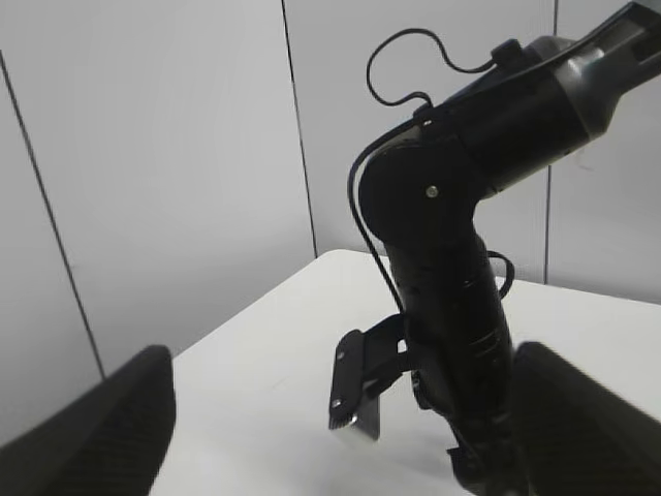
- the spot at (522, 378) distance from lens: 11.2 centimeters
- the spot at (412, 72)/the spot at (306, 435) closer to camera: the spot at (306, 435)
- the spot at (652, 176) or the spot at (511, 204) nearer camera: the spot at (652, 176)
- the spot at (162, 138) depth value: 66.3 centimeters
